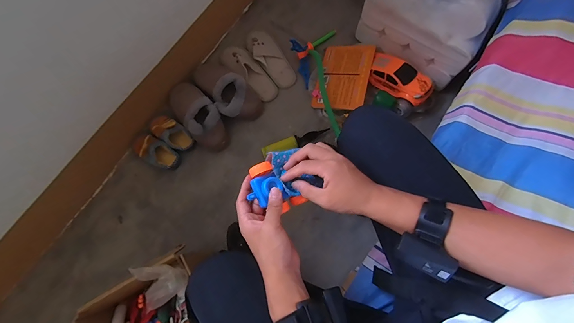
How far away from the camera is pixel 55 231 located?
1.060 metres

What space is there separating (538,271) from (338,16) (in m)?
1.050

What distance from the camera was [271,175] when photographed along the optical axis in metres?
0.434

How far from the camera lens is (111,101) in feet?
2.826

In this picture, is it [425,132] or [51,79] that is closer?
[51,79]

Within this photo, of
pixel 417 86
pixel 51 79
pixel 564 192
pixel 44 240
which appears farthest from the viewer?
pixel 44 240

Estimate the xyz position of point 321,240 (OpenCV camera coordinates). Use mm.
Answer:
(109, 245, 883)

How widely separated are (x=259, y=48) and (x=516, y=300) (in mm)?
984

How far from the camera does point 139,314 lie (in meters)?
0.739

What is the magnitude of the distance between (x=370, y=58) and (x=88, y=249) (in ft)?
3.676

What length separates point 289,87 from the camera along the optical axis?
1.026 m

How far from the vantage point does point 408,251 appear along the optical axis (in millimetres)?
351

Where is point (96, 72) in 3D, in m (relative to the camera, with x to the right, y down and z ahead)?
(-0.536, -0.252, 0.823)

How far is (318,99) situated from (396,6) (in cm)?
35.3

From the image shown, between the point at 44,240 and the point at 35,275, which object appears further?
the point at 44,240

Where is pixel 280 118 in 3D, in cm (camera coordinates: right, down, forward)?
(-2.2, -14.9, 100.0)

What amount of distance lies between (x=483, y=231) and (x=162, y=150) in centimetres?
88.8

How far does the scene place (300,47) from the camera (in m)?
1.006

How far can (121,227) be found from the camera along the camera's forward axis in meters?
0.935

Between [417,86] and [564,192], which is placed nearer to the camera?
[564,192]

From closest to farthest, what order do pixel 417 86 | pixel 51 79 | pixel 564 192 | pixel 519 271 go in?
1. pixel 519 271
2. pixel 564 192
3. pixel 51 79
4. pixel 417 86

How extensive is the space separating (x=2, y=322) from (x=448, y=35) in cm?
153.8

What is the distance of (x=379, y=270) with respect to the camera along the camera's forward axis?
505 millimetres
